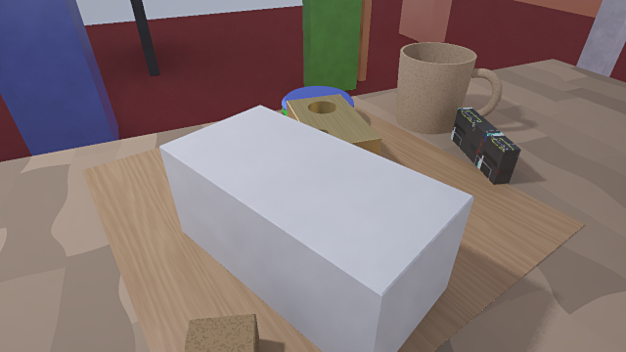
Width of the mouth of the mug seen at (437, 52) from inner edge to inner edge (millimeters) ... 77
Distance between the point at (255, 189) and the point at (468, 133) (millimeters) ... 267
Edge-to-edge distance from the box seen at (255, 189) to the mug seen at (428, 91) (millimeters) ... 182
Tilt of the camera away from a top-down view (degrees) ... 55
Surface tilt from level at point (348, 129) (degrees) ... 0
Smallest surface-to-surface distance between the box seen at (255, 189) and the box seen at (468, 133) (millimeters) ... 142
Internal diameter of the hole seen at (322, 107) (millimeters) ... 29
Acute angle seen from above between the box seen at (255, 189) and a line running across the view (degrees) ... 43
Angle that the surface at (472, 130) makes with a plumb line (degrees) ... 1
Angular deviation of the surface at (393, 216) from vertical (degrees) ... 90
